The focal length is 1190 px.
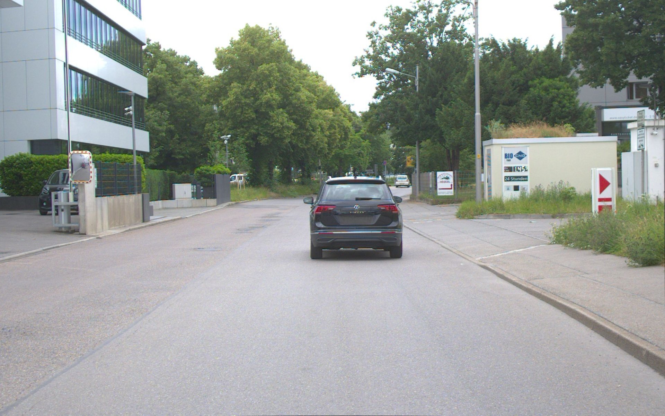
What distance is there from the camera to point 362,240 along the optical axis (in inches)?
867

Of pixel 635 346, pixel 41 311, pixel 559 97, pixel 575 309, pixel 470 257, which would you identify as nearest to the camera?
pixel 635 346

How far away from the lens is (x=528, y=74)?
64.0 meters

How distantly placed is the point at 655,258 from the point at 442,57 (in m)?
57.7

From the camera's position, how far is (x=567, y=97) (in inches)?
2440

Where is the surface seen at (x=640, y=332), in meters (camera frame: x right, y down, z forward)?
(2.81, 1.16, 10.76)

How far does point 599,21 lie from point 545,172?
26.8 ft

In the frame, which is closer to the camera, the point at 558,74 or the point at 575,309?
the point at 575,309

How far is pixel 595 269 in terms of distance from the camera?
17569mm

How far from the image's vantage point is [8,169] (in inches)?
2138

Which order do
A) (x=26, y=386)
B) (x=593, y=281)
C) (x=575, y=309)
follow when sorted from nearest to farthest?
(x=26, y=386) < (x=575, y=309) < (x=593, y=281)

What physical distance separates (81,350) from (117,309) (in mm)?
3899

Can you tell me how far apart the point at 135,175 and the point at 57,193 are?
2.74 m

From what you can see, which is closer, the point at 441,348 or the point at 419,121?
the point at 441,348

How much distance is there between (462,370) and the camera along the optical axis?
377 inches

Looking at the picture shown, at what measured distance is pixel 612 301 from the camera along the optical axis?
13263mm

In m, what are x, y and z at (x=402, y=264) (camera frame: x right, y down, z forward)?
(1.31, 1.09, 21.51)

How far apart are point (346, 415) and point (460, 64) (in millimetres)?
66288

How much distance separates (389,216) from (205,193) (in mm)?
50709

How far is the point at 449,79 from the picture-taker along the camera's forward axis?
72.6 meters

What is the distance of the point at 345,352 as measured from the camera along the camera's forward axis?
10.5m

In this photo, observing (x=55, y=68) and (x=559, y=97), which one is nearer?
(x=55, y=68)

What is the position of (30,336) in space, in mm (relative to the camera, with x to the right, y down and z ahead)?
(-3055, 1349, 12114)
